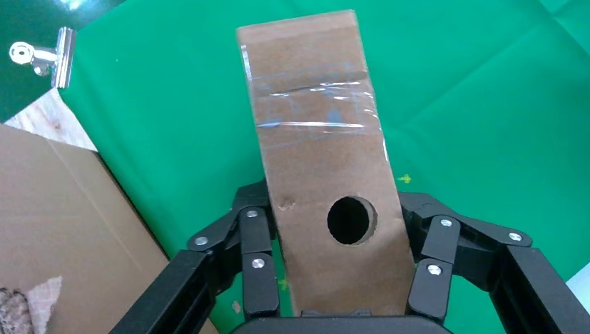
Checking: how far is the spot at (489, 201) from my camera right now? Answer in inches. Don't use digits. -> Fifteen inches.
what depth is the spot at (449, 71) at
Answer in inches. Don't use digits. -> Fifteen inches.
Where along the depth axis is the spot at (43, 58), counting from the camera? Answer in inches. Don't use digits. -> Fourteen inches.
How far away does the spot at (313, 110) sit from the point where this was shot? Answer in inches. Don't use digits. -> Five inches.
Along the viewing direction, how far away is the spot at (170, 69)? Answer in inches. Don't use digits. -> Fourteen inches.
